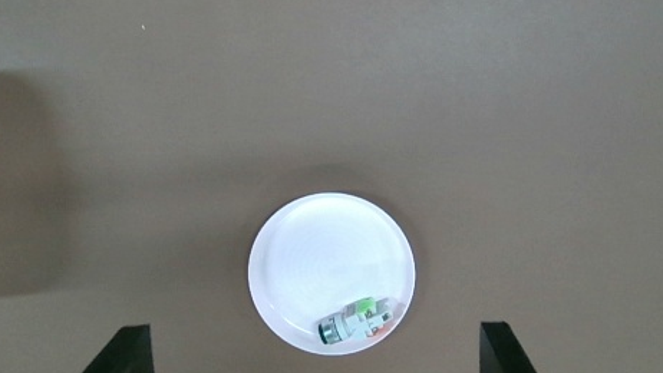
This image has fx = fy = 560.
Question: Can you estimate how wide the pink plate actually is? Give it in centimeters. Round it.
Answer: around 18cm

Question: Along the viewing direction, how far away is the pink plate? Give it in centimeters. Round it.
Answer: around 62cm

